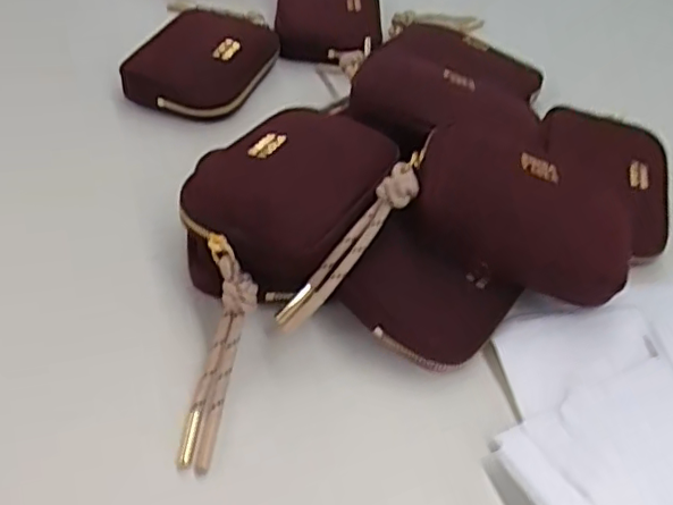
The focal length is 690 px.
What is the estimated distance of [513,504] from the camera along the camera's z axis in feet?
0.93

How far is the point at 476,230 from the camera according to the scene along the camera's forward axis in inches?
13.52

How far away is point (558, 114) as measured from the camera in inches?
17.59

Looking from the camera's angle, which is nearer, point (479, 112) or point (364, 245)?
point (364, 245)

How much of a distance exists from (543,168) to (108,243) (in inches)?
16.22

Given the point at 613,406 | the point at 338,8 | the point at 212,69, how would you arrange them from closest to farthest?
the point at 613,406 < the point at 212,69 < the point at 338,8

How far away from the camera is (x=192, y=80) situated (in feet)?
1.57

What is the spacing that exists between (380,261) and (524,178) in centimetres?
9.1

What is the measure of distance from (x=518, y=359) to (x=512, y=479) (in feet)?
0.20

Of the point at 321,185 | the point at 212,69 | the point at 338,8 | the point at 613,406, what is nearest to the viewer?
the point at 613,406

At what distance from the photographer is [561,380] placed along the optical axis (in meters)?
0.32

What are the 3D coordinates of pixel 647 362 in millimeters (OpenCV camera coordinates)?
(152, 54, 331)

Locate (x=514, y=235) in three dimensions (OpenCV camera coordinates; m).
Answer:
(0.091, -0.009, 0.349)

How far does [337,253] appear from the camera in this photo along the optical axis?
1.085ft

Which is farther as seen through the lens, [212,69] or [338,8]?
[338,8]

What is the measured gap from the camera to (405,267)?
33.2 centimetres

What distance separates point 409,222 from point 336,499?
14.7 cm

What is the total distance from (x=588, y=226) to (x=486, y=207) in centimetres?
6.0

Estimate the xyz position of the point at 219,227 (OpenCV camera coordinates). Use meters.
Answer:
(-0.056, -0.012, 0.328)

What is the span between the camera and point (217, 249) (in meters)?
0.33

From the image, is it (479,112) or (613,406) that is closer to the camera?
(613,406)

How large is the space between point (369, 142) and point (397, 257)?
0.08 metres

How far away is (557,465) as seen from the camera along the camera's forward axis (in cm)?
28.7
